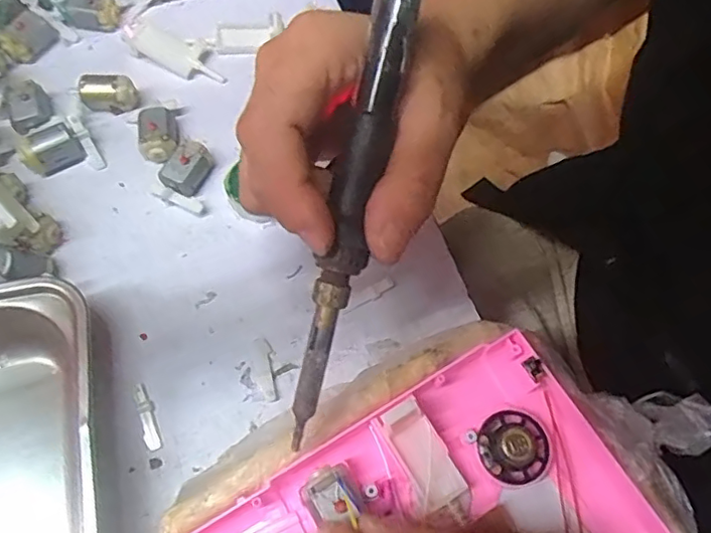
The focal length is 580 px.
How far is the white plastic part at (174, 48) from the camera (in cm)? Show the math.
Opposite edges: (123, 29), (226, 80)
Actual size ~ 6.7 cm
Size in the image = sqrt((226 - 123)**2 + (80 - 29)**2) = 115 px
Depth = focal length * actual size / size in the image = 580 * 6.7 / 115 = 33.8 cm
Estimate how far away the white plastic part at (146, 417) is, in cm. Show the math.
Opposite edges: (139, 383), (155, 451)
Actual size ~ 3.2 cm
Size in the image = sqrt((155 - 139)**2 + (451 - 383)**2) = 70 px
Depth = focal length * actual size / size in the image = 580 * 3.2 / 70 = 26.5 cm
